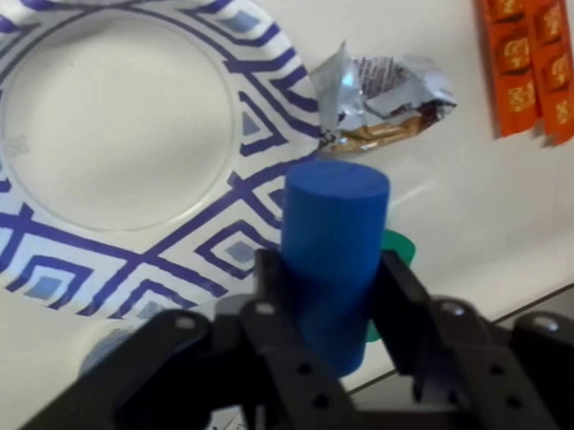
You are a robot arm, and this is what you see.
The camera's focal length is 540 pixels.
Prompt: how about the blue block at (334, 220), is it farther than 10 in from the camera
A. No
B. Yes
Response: A.

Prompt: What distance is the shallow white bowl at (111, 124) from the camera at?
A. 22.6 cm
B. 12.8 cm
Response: A.

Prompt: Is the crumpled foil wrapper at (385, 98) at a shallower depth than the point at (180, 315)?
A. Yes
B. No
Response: B.

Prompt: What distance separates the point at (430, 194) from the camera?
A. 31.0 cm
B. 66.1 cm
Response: A.

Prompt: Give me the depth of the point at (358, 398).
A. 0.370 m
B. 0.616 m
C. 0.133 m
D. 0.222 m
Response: A.

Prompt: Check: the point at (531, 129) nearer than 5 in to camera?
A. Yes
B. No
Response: B.

